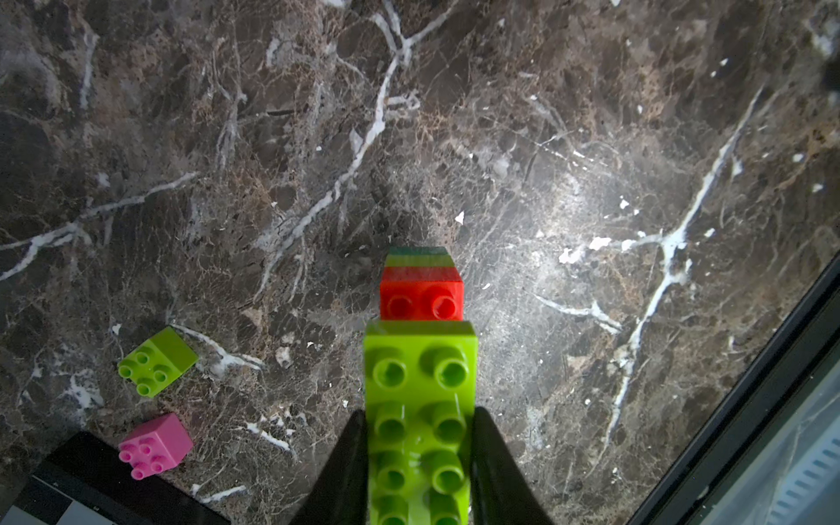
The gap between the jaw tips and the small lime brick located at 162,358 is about 8 inches.
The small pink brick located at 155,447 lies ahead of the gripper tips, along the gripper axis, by 3 inches.
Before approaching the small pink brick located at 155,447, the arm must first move 7 inches left and 5 inches down.
